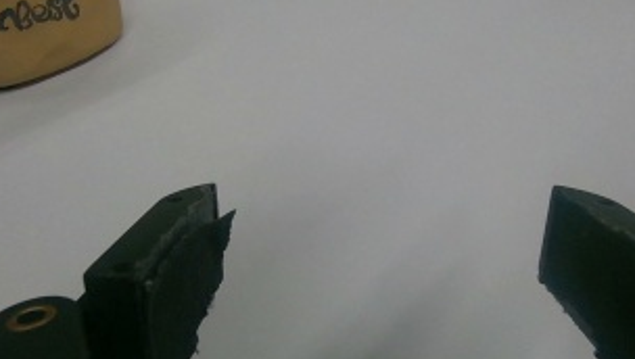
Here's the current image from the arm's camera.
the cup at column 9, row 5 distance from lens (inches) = 7.2
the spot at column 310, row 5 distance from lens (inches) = 10.7
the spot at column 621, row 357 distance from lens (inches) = 2.8
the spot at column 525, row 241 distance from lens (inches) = 7.2
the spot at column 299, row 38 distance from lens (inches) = 9.9
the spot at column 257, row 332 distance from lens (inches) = 6.0
